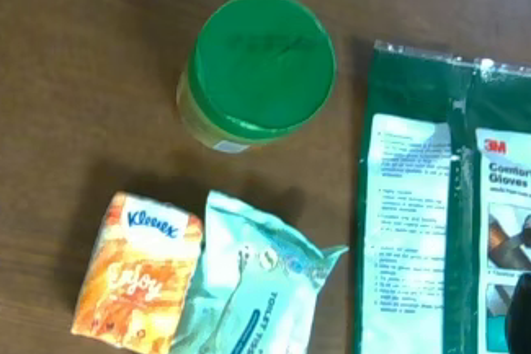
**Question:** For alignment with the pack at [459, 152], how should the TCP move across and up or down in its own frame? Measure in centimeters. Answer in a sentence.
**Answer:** To center the pack at [459, 152] on the tool axis, the gripper moves 15.7 cm to the right and 8.7 cm down.

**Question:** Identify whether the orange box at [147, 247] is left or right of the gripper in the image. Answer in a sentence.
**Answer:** To bring the tool in line with the orange box at [147, 247], nudge it left.

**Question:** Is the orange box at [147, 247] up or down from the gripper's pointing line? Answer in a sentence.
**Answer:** In gripper coordinates, the vertical direction toward the orange box at [147, 247] is down.

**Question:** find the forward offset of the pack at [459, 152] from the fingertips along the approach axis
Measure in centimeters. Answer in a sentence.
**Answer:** The forward offset of the pack at [459, 152] from the gripper's fingertips along the approach axis is 22.4 cm.

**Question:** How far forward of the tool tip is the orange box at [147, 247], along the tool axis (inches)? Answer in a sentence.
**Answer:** Along where the gripper points, the separation between its tips and the orange box at [147, 247] is 5.9 in.

